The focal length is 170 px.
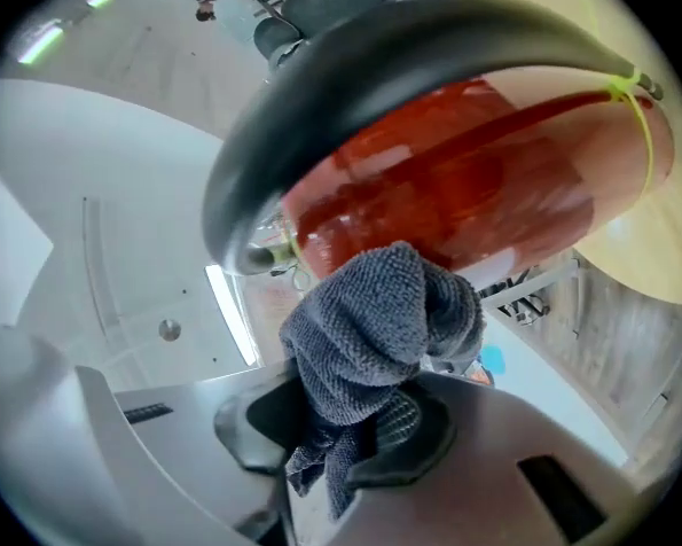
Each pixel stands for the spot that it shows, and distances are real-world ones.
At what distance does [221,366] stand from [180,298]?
1.158 meters

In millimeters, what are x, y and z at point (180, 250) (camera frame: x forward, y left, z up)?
(2034, 2415, 339)

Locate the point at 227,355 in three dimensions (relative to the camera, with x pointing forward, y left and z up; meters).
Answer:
(2.260, 1.763, -1.281)

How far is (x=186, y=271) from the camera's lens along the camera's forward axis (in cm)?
206.1

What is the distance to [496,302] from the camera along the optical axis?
69.4 cm

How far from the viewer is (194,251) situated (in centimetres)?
226.3

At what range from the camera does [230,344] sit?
7.864 feet

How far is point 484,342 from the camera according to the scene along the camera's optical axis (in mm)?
679

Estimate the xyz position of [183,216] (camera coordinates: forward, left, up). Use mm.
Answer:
(2178, 2577, 938)

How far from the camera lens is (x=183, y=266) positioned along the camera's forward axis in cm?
203.8

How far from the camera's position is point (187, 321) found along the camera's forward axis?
1.870m

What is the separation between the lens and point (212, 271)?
5.473 ft

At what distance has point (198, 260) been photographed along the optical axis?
2311 millimetres

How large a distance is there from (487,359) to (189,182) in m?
3.300
